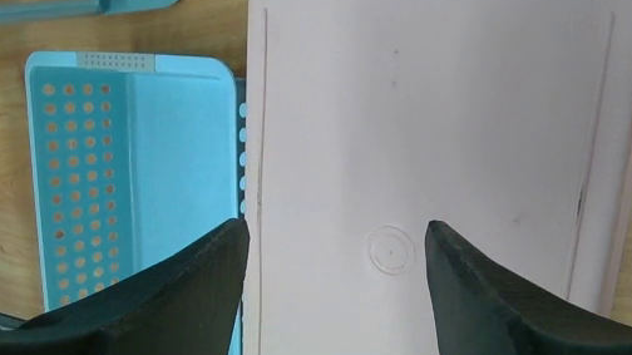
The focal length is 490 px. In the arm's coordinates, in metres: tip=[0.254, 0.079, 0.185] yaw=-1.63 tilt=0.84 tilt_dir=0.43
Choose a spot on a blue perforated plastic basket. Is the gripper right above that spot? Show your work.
Blue perforated plastic basket: at (138, 134)
Spot straight below the gripper: (431, 185)
Error right in the image ≈ -0.306 m
Error up in the image ≈ 0.006 m
Image right, in the arm's axes = (cos(yaw), sin(yaw)) = (cos(-1.63), sin(-1.63)) = (-0.059, -0.998)
Image up, in the arm's axes = (-sin(yaw), cos(yaw)) = (0.998, -0.059)
Move = error right × image right + error up × image up = -0.306 × (-0.059, -0.998) + 0.006 × (0.998, -0.059) = (0.024, 0.305) m
Target = tip + move = (0.254, 0.079) + (0.024, 0.305) = (0.278, 0.384) m
Distance to move = √(0.024² + 0.305²) = 0.306 m
Lined up (within 0.02 m)? 0.306 ≥ 0.02, so no
